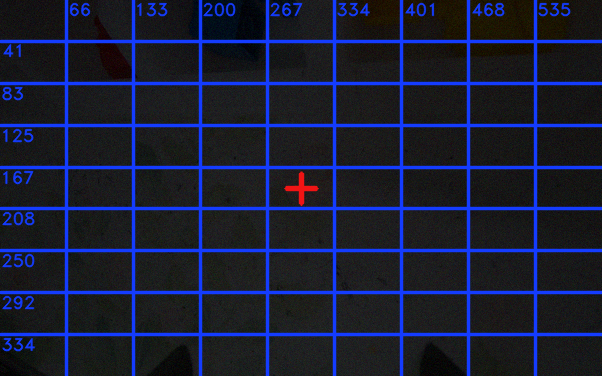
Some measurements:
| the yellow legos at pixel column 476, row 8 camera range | 13.8 centimeters |
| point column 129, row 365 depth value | 28.2 centimeters |
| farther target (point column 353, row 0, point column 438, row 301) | point column 438, row 301 |
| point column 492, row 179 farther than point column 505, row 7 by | 3.4 centimeters |
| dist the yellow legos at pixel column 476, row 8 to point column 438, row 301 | 16.4 centimeters |
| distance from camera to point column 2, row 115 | 33.8 centimeters |
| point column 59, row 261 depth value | 31.2 centimeters |
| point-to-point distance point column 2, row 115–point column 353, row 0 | 43.7 centimeters |
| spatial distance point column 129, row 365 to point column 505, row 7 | 41.4 centimeters |
